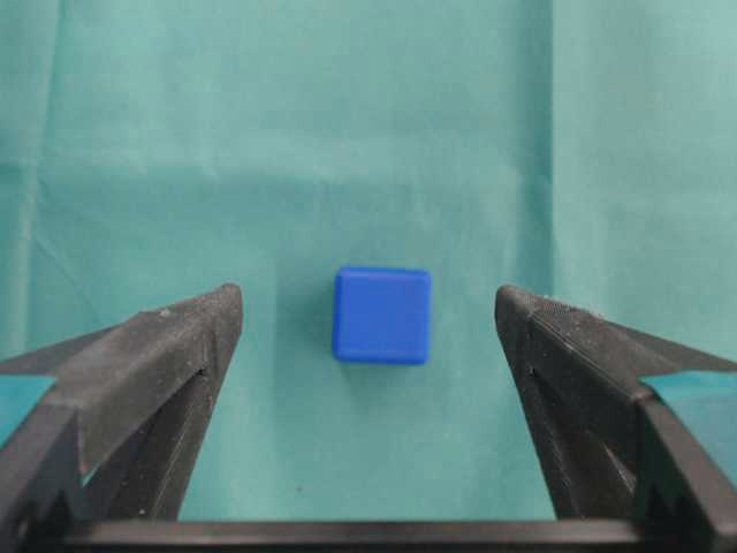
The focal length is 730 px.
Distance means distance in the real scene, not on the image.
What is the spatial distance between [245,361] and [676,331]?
19.8cm

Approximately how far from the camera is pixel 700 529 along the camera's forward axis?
84 mm

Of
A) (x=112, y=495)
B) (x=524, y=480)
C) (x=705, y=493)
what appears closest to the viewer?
(x=705, y=493)

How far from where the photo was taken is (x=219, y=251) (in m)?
0.340

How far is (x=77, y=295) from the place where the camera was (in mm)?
336

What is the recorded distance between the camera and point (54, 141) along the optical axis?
34.5 centimetres

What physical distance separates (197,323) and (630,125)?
0.279 m

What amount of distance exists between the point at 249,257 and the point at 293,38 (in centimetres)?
10.9

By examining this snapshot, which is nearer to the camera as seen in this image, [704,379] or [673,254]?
[704,379]

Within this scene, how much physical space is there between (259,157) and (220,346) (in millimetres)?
207

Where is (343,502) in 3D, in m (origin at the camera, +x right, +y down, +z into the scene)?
(-0.005, 0.103, 0.325)

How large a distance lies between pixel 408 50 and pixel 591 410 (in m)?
0.273

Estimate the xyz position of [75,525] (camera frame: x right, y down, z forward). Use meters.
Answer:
(-0.036, 0.032, 0.092)

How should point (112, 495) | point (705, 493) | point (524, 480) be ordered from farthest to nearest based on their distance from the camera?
point (524, 480)
point (112, 495)
point (705, 493)

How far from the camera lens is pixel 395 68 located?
352 mm

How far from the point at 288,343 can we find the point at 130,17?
17.6 cm

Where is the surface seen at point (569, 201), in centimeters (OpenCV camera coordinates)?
(10.0, -3.3, 34.4)

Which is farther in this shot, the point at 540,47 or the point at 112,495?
the point at 540,47

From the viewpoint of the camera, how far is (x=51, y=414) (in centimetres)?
9.3

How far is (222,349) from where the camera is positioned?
0.503 feet

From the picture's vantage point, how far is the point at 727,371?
0.341 feet

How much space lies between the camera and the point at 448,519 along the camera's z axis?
0.325 metres

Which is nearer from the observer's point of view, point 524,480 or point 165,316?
point 165,316
